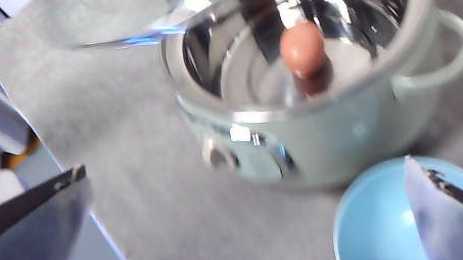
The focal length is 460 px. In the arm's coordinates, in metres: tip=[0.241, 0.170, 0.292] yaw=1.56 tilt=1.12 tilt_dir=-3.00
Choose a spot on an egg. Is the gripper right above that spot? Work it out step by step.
Egg: pixel (301, 46)
Where the gripper would land: below the image
Offset right in the image ≈ -0.007 m
Offset up in the image ≈ 0.240 m
Image right, in the arm's axes = (cos(yaw), sin(yaw)) = (cos(1.56), sin(1.56)) = (0.011, 1.000)
Image up, in the arm's axes = (-sin(yaw), cos(yaw)) = (-1.000, 0.011)
Move = offset right × image right + offset up × image up = -0.007 × (0.011, 1.000) + 0.240 × (-1.000, 0.011) = (-0.240, -0.004) m
Target = tip + move = (0.241, 0.170) + (-0.240, -0.004) = (0.001, 0.166) m
Length of the move = √((-0.240)² + (-0.004)²) = 0.240 m
Lined up (within 0.02 m)? 0.240 ≥ 0.02, so no
